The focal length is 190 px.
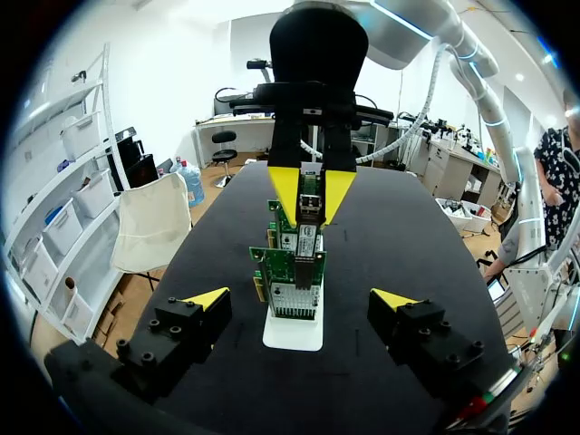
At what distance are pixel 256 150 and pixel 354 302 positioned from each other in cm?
310.5

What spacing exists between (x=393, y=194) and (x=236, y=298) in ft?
1.700

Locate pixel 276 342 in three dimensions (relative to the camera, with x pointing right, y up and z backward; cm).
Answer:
(-3.0, -16.1, -21.8)

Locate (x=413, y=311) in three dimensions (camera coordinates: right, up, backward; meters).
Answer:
(0.051, -0.040, -0.067)

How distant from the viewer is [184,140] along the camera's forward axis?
213.5 cm

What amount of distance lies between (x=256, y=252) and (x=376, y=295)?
0.338 feet

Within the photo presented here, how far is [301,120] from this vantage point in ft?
0.433

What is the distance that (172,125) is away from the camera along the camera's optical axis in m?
1.825

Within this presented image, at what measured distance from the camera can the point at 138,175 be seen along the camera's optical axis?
3.641 feet

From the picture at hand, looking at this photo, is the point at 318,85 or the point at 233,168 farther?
the point at 233,168

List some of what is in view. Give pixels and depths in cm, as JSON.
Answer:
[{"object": "optical module", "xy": [310, 200], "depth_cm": 12.5}, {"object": "end network card", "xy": [287, 295], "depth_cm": 18.4}]

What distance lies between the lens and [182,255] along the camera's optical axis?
0.338 metres

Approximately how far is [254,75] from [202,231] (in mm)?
3017

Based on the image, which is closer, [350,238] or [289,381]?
[289,381]

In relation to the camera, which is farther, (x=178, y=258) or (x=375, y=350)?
(x=178, y=258)

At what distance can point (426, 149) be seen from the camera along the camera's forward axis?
5.805 ft

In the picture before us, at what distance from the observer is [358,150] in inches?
103.88

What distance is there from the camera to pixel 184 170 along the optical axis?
1.649 metres
